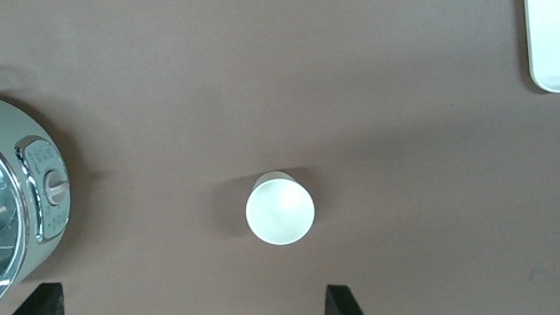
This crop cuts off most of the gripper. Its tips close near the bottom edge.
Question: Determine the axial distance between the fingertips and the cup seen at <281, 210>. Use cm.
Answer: 33.2 cm

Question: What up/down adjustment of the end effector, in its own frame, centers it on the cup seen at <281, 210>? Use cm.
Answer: 4.4 cm down

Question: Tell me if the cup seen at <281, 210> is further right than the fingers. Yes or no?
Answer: yes

